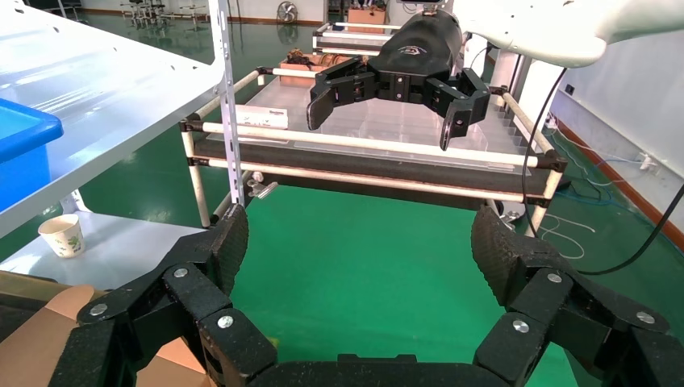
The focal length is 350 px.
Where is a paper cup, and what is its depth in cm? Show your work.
Pixel: (60, 231)
Edge pixels: (55, 217), (68, 257)
Apparent span = √((68 − 55)² + (257 − 217)²) = 42 px
True span ≈ 9.6 cm
Depth = focal length × true span ÷ apparent span = 350 × 9.6 ÷ 42 = 80.0 cm
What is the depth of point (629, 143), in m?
2.25
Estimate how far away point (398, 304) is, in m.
0.57
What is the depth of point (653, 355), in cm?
7.8
